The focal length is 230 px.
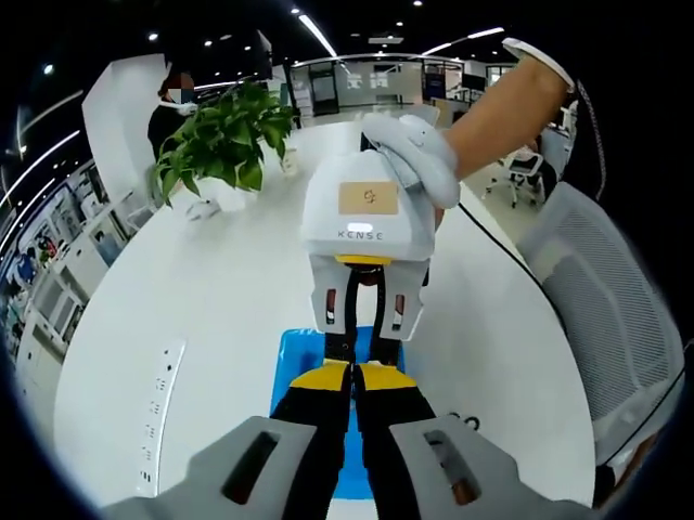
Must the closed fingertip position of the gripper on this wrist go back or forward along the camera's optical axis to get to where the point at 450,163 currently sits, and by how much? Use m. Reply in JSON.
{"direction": "back", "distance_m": 0.024}

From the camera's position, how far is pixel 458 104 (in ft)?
11.676

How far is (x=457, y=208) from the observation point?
457 millimetres

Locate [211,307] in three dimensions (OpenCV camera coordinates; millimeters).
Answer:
(-229, 75, 326)

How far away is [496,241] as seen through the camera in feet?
1.207

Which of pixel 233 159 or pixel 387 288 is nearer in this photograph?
pixel 387 288

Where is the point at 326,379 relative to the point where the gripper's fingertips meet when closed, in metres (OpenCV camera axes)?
(-0.014, -0.007, -0.025)

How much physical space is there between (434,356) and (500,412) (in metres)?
0.111

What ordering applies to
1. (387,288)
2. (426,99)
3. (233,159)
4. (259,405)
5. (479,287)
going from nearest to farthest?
(387,288), (259,405), (479,287), (233,159), (426,99)

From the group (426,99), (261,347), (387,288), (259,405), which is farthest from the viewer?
(426,99)

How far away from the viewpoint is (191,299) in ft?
1.120

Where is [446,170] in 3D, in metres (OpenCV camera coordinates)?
(0.043, -0.041, 0.090)

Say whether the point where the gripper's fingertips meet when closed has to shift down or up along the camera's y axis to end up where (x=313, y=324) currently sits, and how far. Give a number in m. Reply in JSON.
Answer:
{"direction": "down", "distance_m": 0.024}

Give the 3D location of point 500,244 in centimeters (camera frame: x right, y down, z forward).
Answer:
(28.0, -3.3, 36.0)

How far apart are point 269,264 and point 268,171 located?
537 millimetres

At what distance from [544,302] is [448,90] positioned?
5.813 meters

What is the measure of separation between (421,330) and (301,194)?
46.0 centimetres

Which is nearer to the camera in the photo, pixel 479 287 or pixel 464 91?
pixel 479 287

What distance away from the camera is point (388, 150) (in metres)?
0.098

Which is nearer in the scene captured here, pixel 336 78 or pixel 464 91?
pixel 464 91

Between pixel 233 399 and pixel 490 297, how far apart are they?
1.217 feet

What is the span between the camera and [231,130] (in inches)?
14.35

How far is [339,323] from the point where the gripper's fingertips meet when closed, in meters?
0.051

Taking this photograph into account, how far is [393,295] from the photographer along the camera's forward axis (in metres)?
0.156

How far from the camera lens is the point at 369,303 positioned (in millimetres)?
308

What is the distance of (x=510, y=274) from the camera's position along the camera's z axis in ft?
1.013

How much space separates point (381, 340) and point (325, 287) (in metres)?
0.056
